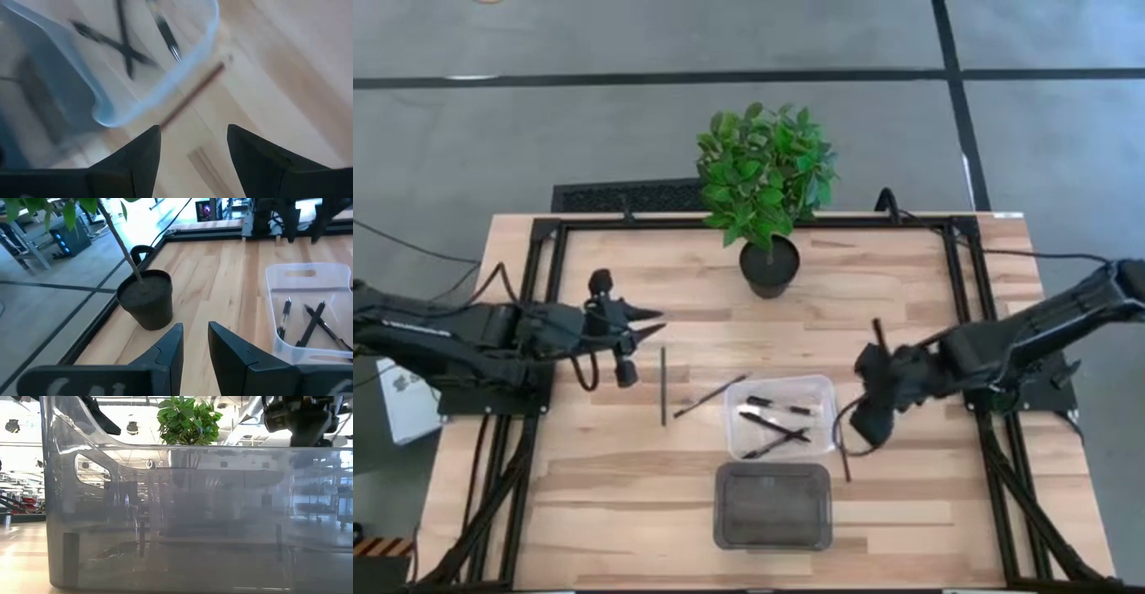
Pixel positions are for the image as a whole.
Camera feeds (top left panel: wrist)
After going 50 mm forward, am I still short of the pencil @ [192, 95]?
yes
